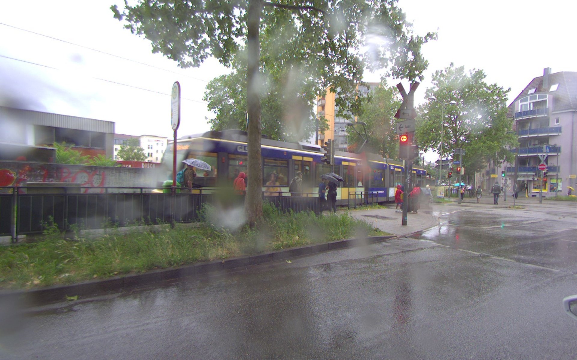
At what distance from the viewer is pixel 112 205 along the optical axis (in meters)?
6.45

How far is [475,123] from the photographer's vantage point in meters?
34.1

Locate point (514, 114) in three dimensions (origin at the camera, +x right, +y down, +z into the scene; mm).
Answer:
(35163, -10268, 46601)

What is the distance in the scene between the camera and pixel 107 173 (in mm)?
16076

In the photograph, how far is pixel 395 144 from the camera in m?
10.8

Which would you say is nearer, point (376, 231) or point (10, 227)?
point (10, 227)

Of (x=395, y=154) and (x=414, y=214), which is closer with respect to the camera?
(x=395, y=154)

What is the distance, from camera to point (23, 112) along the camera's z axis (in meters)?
17.5

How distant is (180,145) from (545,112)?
53984mm

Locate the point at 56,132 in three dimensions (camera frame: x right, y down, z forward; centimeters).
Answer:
(-1730, -355, 2188)

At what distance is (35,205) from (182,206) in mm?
2834

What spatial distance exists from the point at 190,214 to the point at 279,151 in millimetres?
6516

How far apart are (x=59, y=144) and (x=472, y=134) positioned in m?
38.5

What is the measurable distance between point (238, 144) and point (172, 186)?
4.64 m

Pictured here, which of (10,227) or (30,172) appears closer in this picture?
(10,227)

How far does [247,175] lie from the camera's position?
276 inches

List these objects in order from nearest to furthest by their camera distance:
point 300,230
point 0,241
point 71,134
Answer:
point 0,241, point 300,230, point 71,134

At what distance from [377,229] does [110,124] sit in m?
20.1

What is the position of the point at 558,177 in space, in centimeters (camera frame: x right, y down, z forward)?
(3830, -59, 4238)

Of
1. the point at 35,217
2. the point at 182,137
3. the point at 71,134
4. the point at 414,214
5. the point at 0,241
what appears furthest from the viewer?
the point at 71,134

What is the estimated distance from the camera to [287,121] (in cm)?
2655

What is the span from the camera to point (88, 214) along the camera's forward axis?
20.2 ft

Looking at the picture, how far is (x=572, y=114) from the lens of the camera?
41.6 meters
